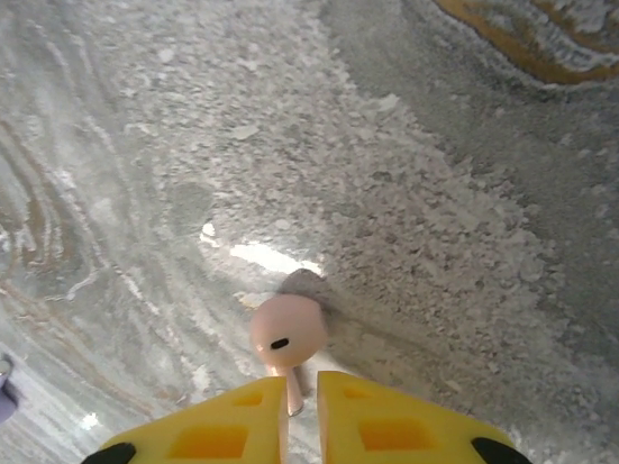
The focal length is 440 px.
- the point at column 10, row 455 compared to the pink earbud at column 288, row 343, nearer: pink earbud at column 288, row 343
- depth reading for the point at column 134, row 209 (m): 0.11
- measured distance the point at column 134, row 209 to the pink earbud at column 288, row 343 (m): 0.05
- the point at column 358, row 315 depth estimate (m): 0.09
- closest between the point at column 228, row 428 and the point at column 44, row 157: point at column 228, row 428
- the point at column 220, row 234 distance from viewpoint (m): 0.10
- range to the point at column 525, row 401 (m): 0.09
